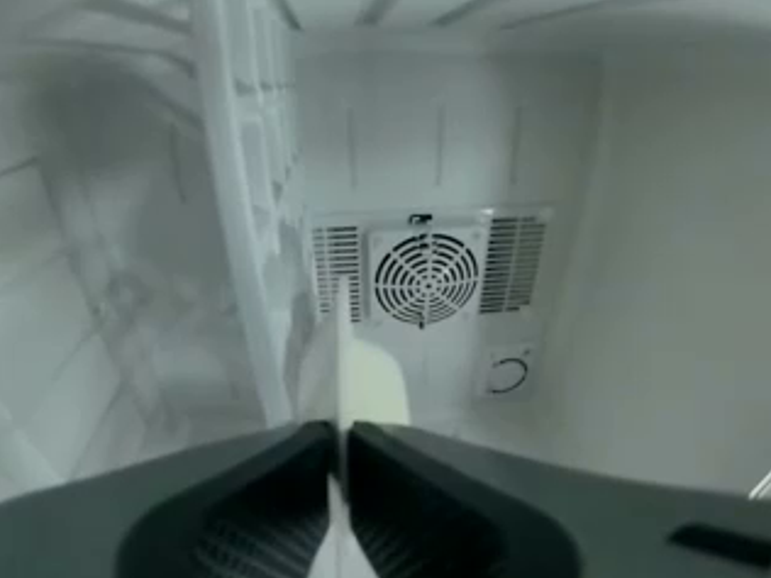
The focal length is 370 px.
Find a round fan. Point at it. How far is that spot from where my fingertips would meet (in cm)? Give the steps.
Where the fingertips would meet: at (369, 409), depth ≈ 11.0 cm
Round fan: at (428, 276), depth ≈ 27.4 cm
Ahead = object depth - fingertip depth = 27.4 - 11.0 = 16.4 cm
Right of the fingertips ≈ 5.6 cm
Down from the fingertips ≈ -2.6 cm
Distance = √(ahead² + right² + down²) = √(16.4² + 5.6² + (-2.6)²) = 17.5 cm
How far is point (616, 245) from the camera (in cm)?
23.3
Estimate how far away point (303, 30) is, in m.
0.192
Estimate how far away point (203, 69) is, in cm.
6.4
